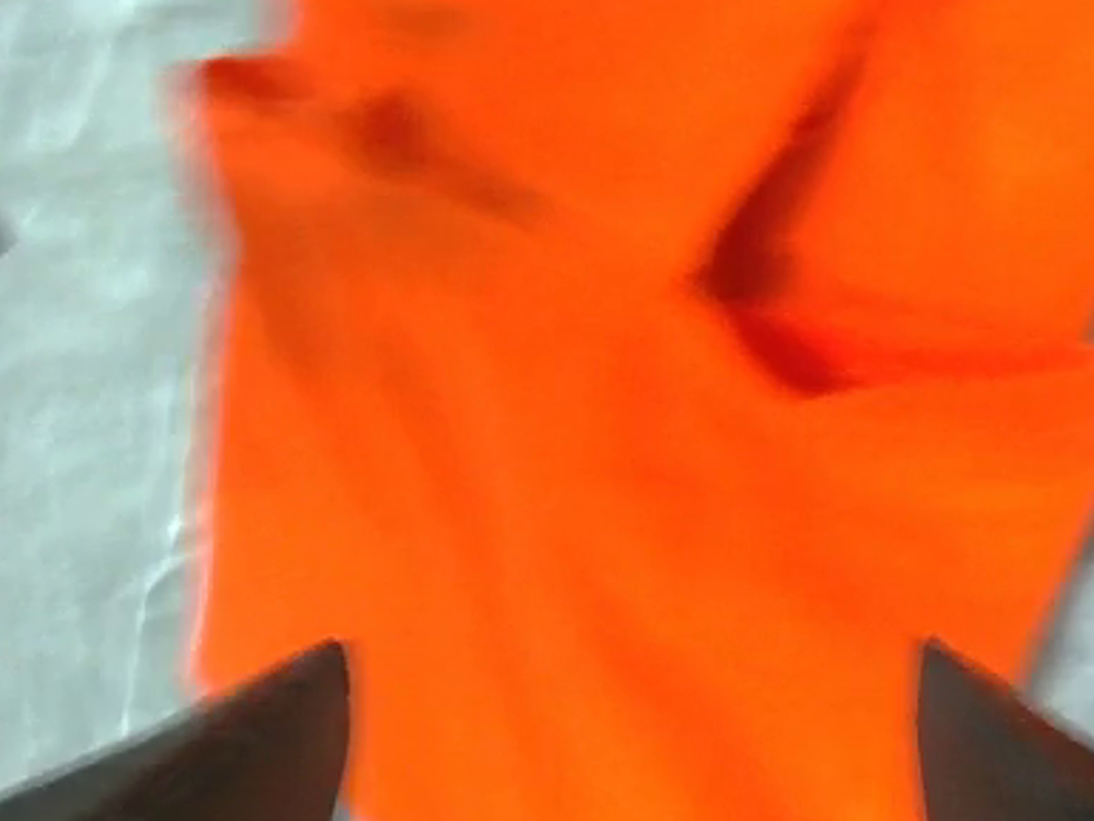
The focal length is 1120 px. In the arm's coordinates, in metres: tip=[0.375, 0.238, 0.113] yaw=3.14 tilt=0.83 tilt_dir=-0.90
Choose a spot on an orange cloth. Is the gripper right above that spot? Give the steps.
Orange cloth: at (680, 197)
Where the gripper would land: (871, 544)
Gap right in the image ≈ -0.036 m
Gap up in the image ≈ 0.063 m
Image right, in the arm's axes = (cos(yaw), sin(yaw)) = (cos(3.14), sin(3.14)) = (-1.000, 0.002)
Image up, in the arm's axes = (-sin(yaw), cos(yaw)) = (-0.002, -1.000)
Move = gap right × image right + gap up × image up = -0.036 × (-1.000, 0.002) + 0.063 × (-0.002, -1.000) = (0.036, -0.063) m
Target = tip + move = (0.375, 0.238) + (0.036, -0.063) = (0.411, 0.175) m
Distance to move = √(0.036² + (-0.063)²) = 0.073 m
Lined up (within 0.02 m)? 0.073 ≥ 0.02, so no
